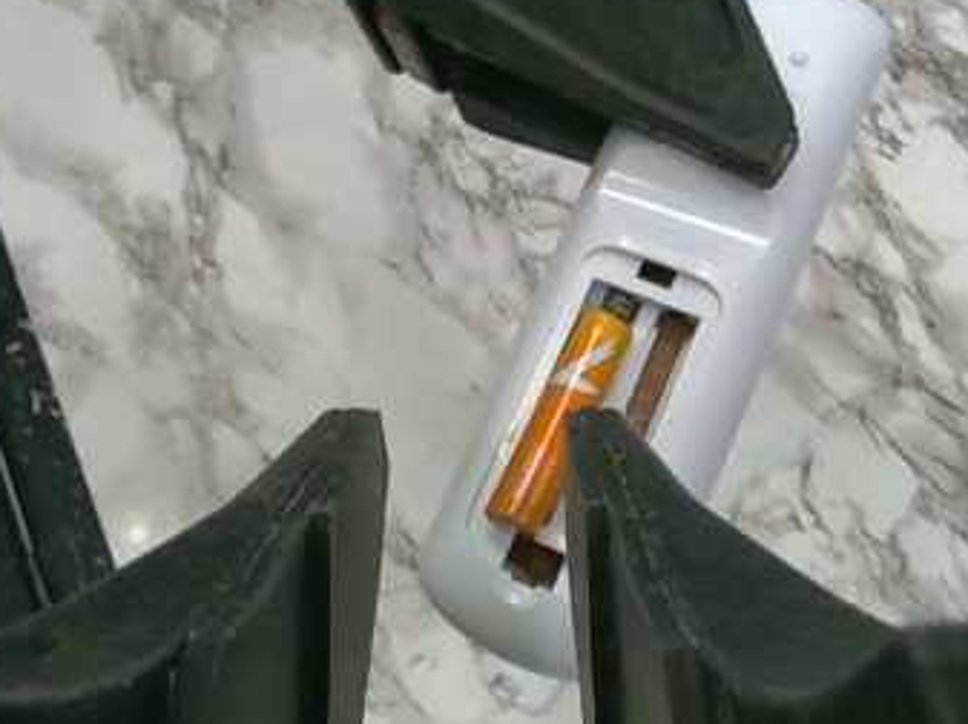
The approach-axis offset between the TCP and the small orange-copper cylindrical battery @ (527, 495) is 1.7 centimeters.
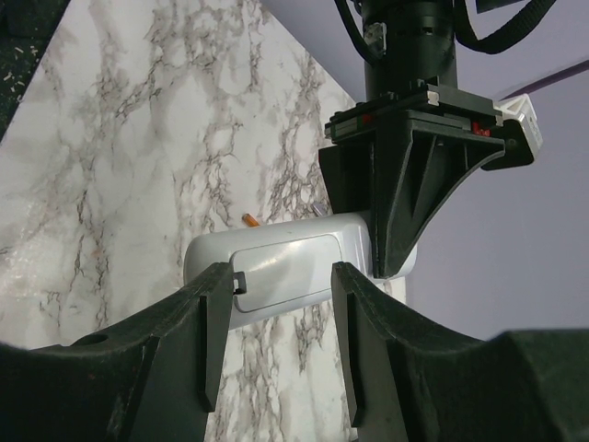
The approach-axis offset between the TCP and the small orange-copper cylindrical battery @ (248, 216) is 21.8 centimeters.
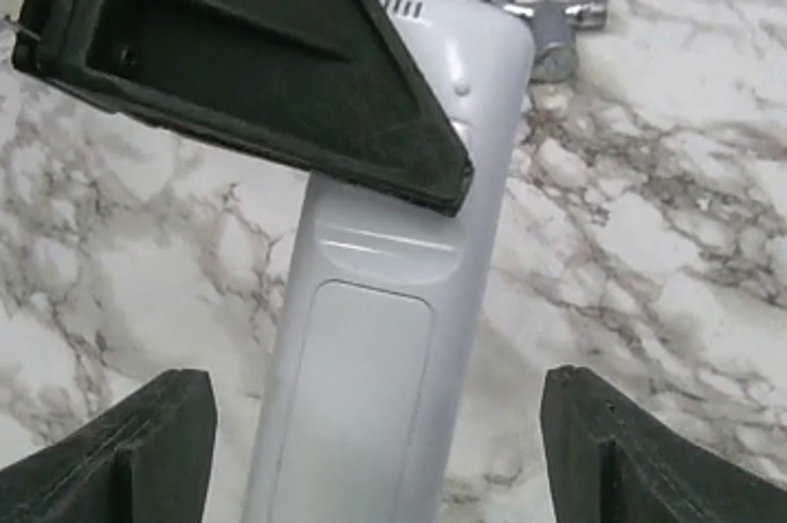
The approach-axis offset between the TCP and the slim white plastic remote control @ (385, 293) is 3.8 centimeters.
